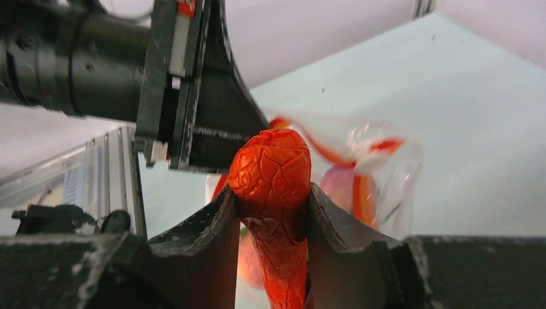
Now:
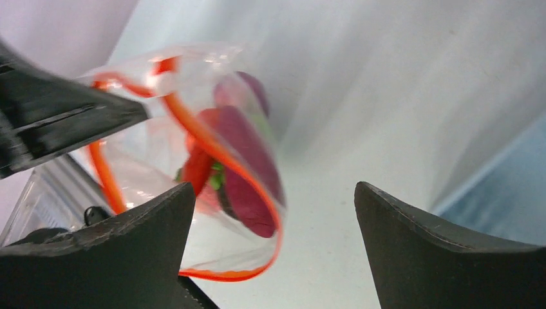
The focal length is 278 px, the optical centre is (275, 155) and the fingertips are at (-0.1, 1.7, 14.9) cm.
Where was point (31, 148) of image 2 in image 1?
[191, 152]
